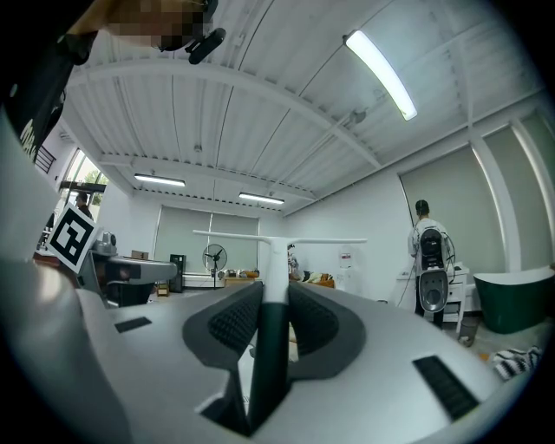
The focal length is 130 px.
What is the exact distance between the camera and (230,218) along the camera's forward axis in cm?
431.0

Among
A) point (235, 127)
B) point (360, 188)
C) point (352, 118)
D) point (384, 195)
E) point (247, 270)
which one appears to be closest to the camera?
point (352, 118)

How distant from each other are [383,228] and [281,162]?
7.467ft

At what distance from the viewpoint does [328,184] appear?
3072mm

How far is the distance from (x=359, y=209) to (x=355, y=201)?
0.213 m

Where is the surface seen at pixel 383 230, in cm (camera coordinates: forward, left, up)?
(201.1, -193.8, -21.1)

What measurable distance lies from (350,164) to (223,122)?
7.635 ft

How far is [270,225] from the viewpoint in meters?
4.833

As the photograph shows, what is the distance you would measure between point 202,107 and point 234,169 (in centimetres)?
136.3

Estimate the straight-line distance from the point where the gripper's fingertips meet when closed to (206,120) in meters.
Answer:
2.073

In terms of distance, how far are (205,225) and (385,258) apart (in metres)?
4.729

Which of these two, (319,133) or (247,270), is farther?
(247,270)

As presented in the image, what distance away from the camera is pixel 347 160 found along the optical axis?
217.8 cm

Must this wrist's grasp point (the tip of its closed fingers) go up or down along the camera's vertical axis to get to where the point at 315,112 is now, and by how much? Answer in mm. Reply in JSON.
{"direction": "up", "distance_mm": 1244}

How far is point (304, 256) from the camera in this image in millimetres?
3812

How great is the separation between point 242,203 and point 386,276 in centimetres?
431.9

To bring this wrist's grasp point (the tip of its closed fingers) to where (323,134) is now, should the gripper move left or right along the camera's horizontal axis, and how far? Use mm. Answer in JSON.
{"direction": "right", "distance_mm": 663}

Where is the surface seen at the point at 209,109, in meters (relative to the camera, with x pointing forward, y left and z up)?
(1.209, 0.849, 1.344)

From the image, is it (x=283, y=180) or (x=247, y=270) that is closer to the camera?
(x=283, y=180)

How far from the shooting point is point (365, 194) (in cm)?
240.7

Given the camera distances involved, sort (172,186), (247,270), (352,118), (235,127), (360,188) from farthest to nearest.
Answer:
(247,270) → (172,186) → (360,188) → (235,127) → (352,118)

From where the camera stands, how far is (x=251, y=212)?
4614 millimetres

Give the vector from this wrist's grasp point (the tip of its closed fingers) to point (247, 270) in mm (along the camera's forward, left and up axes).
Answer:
(3925, 1004, -1660)

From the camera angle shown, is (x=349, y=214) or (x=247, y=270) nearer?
(x=349, y=214)

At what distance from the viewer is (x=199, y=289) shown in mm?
3168

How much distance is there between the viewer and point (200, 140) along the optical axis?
5.502ft

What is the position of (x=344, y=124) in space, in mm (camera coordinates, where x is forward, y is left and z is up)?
(1446, -912, 1301)
